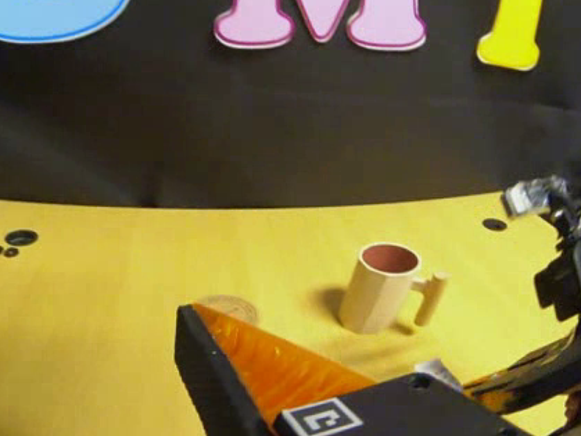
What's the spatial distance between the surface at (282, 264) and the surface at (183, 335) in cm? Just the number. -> 50.6
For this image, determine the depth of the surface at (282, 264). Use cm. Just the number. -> 65.7
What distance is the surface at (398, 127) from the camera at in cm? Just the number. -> 77.3
